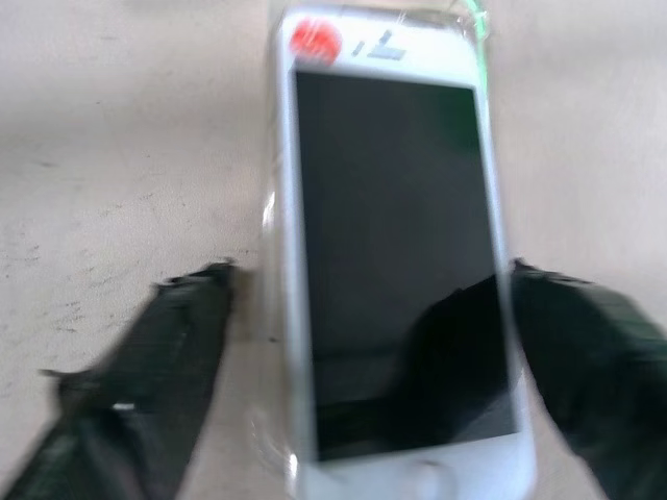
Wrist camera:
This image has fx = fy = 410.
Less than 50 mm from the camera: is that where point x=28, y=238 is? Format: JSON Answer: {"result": false}
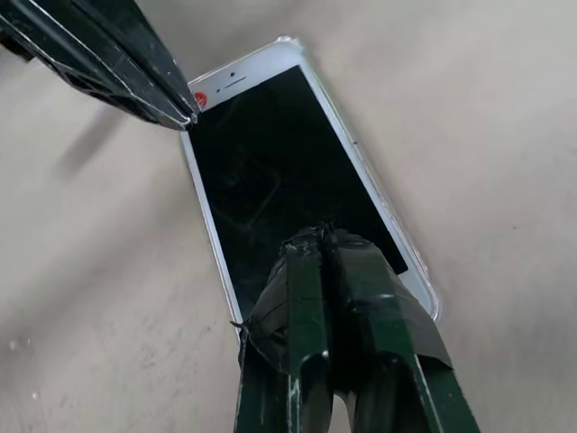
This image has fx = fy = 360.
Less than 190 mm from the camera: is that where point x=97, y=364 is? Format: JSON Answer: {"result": true}
